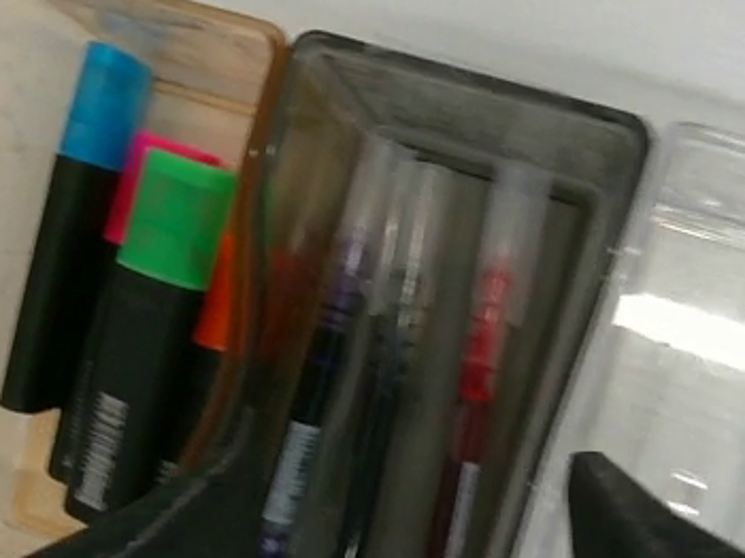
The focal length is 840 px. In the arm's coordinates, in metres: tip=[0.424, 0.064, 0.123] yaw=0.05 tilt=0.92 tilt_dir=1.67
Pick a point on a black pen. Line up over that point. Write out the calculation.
Black pen: at (403, 290)
Where the gripper would land: (444, 443)
Offset right in the image ≈ -0.012 m
Offset up in the image ≈ 0.044 m
Image right, in the arm's axes = (cos(yaw), sin(yaw)) = (cos(0.05), sin(0.05)) = (0.999, 0.050)
Image up, in the arm's axes = (-sin(yaw), cos(yaw)) = (-0.050, 0.999)
Move = offset right * image right + offset up * image up = -0.012 * (0.999, 0.050) + 0.044 * (-0.050, 0.999) = (-0.014, 0.043) m
New position = tip + move = (0.424, 0.064) + (-0.014, 0.043) = (0.410, 0.107) m
Length of the move = sqrt((-0.014)^2 + 0.043^2) = 0.045 m
Already lined up (within 0.02 m)? 0.045 >= 0.02, so no
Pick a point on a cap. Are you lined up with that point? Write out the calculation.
Cap: at (109, 99)
Where the gripper would land: (444, 443)
Offset right in the image ≈ -0.090 m
Offset up in the image ≈ 0.095 m
Image right, in the arm's axes = (cos(yaw), sin(yaw)) = (cos(0.05), sin(0.05)) = (0.999, 0.050)
Image up, in the arm's axes = (-sin(yaw), cos(yaw)) = (-0.050, 0.999)
Move = offset right * image right + offset up * image up = -0.090 * (0.999, 0.050) + 0.095 * (-0.050, 0.999) = (-0.095, 0.090) m
New position = tip + move = (0.424, 0.064) + (-0.095, 0.090) = (0.329, 0.154) m
Length of the move = sqrt((-0.095)^2 + 0.090^2) = 0.131 m
Lined up (within 0.02 m)? 0.131 >= 0.02, so no
